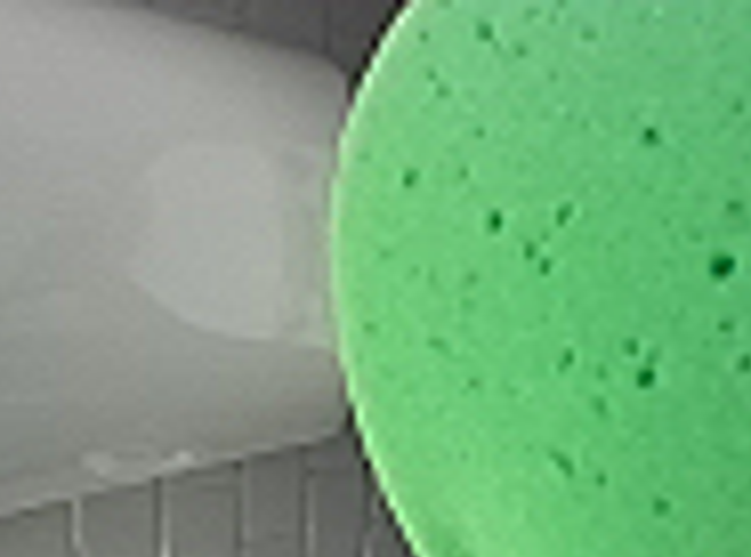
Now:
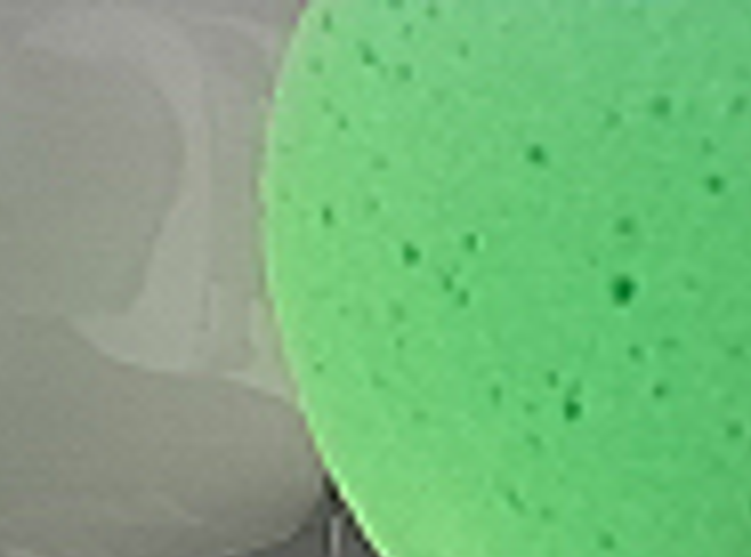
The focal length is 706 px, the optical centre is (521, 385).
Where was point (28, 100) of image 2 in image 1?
[214, 188]
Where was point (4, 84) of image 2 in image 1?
[205, 182]
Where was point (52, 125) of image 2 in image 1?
[224, 198]
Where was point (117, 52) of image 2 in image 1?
[250, 164]
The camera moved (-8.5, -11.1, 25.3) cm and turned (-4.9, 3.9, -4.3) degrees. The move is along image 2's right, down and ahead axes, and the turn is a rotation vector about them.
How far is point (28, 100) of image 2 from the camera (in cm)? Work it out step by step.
In image 1: (214, 188)
Lens distortion: small
With the camera's turn undone = (214, 188) rotated by (4.9, -3.9, 4.3) degrees = (164, 87)
Parallax in x = 164 - 28 = 136 px
Pixels from centre = 164 - 521 = -357 px
Depth = (focal length * move right - pixels from centre * move ahead) / parallax = (706 * (-8.5) - (-357) * 25.3) / 136 = (-6001 - (-9032.1)) / 136 = 3031.1 / 136 = 22.3 cm
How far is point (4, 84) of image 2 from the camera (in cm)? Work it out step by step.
In image 1: (205, 182)
Lens distortion: small
With the camera's turn undone = (205, 182) rotated by (4.9, -3.9, 4.3) degrees = (154, 80)
Parallax in x = 154 - 4 = 150 px
Pixels from centre = 154 - 521 = -367 px
Depth = (focal length * move right - pixels from centre * move ahead) / parallax = (706 * (-8.5) - (-367) * 25.3) / 150 = (-6001 - (-9285.1)) / 150 = 3284.1 / 150 = 21.9 cm
